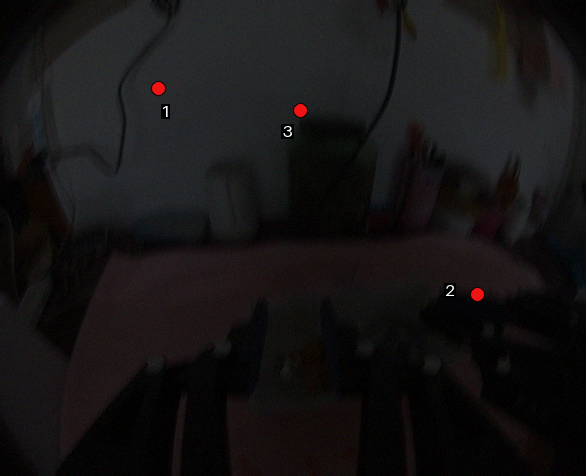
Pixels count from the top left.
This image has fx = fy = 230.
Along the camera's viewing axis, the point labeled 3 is 27.5 cm out.
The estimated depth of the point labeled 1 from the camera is 22.2 cm.
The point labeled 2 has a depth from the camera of 23.9 cm.
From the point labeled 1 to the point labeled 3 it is 21.8 cm.
